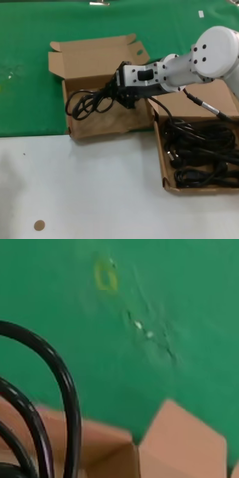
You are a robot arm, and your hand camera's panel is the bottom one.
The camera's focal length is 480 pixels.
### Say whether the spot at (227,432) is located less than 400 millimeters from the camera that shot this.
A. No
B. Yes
A. No

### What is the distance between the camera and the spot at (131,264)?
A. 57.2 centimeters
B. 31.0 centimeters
A. 57.2 centimeters

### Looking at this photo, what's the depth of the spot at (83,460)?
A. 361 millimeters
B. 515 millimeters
A. 361 millimeters

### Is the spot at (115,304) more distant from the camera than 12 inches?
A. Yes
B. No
A. Yes

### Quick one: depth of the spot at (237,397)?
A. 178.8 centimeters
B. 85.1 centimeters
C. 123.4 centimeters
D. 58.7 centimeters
D. 58.7 centimeters

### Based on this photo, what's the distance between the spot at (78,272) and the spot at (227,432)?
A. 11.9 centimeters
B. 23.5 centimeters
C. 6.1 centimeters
B. 23.5 centimeters

